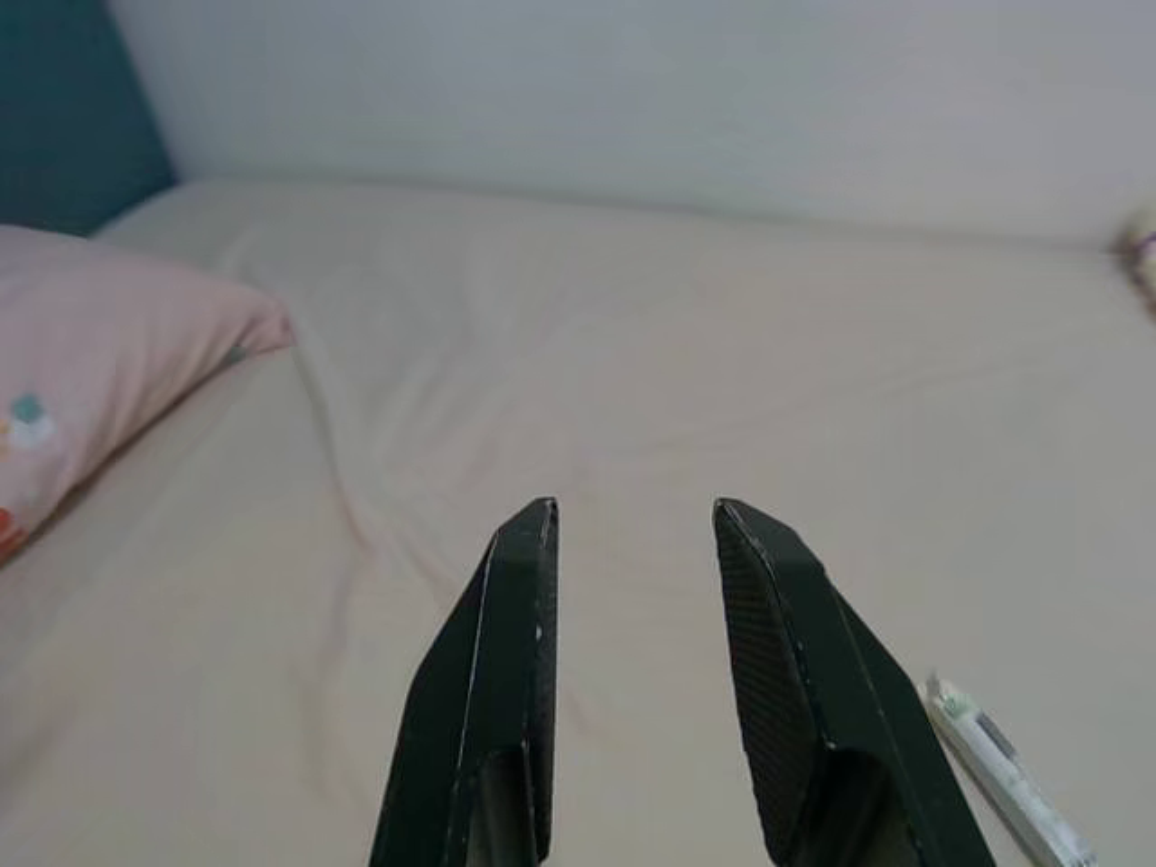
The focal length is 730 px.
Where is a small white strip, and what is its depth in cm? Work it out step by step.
Pixel: (994, 770)
Endpoints: (983, 793), (1021, 765)
Span in the image = √((1021 − 983)² + (793 − 765)²) = 47 px
Actual span ≈ 2.4 cm
Depth = focal length × actual span ÷ span in the image = 730 × 2.4 ÷ 47 = 37.3 cm
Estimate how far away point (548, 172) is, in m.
0.93
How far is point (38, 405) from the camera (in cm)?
54.0
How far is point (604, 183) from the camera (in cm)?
91.8
